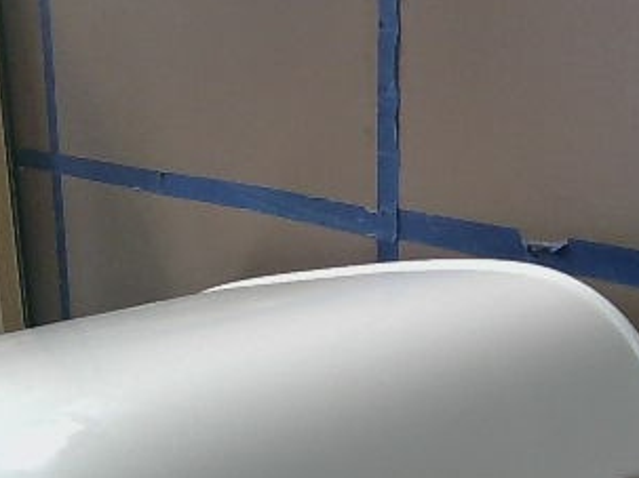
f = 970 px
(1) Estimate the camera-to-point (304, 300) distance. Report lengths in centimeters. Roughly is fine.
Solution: ~22 centimetres
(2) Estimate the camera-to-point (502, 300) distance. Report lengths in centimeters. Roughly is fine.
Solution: ~23 centimetres
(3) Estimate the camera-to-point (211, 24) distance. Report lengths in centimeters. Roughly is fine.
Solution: ~37 centimetres
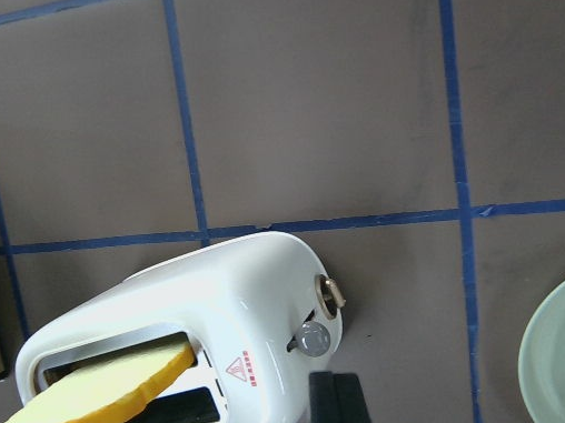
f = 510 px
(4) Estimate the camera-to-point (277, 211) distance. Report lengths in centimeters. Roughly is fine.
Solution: ~48 centimetres
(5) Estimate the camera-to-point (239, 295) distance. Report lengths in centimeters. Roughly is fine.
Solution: ~34 centimetres
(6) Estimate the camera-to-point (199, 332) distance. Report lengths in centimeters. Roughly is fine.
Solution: ~34 centimetres
